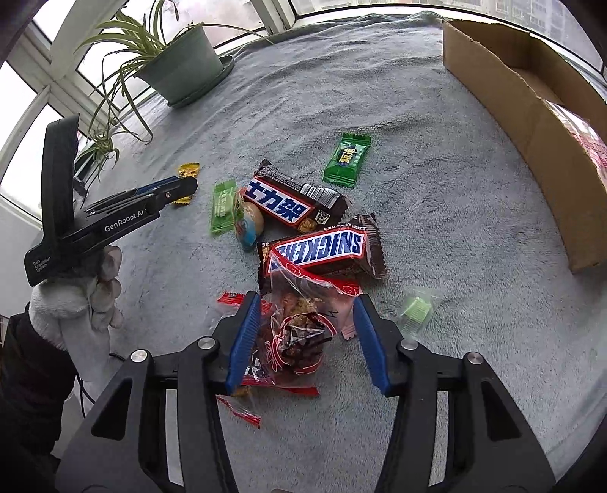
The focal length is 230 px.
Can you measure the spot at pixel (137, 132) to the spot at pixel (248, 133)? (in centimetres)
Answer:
About 38.4cm
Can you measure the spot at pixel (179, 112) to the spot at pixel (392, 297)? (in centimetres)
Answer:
About 42.0cm
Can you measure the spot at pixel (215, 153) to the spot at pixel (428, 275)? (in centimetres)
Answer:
About 22.8cm
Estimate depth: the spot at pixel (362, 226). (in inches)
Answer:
About 5.1in
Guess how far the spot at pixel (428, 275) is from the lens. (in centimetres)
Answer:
About 12.0cm
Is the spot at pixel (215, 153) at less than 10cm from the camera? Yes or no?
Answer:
No
